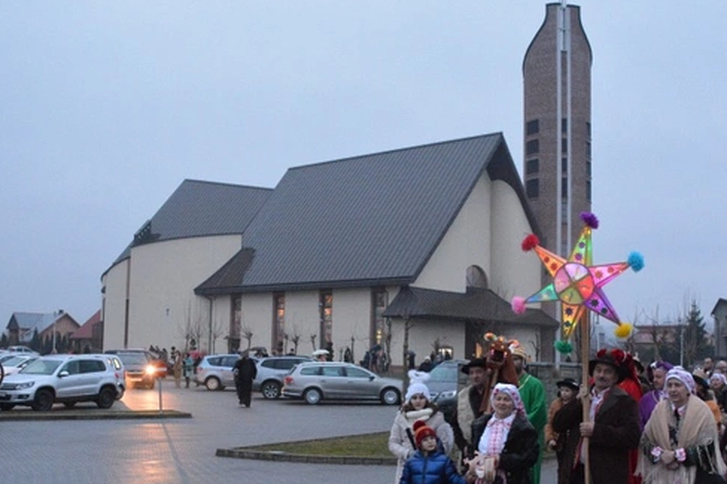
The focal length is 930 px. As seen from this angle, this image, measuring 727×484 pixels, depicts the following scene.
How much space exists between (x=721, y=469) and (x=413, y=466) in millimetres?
2353

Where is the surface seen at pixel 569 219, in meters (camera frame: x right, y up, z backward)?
(13.47, 1.45, -60.62)

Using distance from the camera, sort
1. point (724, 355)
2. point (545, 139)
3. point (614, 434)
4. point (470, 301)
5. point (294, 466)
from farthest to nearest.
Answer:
point (724, 355) > point (545, 139) > point (470, 301) > point (294, 466) > point (614, 434)

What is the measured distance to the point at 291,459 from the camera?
1554cm

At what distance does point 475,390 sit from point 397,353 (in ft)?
137

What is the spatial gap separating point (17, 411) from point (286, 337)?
100 ft

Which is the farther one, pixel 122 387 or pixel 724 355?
pixel 724 355

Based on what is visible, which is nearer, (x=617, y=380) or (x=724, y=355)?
(x=617, y=380)

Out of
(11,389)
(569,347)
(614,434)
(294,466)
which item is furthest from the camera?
(11,389)

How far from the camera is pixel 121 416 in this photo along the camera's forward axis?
77.5ft

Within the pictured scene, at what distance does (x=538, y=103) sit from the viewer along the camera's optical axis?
61401 mm

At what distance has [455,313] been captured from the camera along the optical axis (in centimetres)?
4904

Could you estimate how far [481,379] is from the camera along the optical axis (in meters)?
7.91

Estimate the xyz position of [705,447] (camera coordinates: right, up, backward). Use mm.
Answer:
(2486, -1494, -6665)

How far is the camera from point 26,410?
85.9 feet

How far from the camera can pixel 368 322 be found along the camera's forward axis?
51.3 m

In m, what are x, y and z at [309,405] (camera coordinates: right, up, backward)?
(-1.85, -5.58, -31.41)

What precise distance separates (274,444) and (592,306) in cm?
957

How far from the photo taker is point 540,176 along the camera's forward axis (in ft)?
201

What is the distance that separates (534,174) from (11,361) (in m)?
35.6

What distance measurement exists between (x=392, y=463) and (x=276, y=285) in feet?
134

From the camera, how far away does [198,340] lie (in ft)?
200

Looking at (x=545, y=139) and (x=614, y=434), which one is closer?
(x=614, y=434)
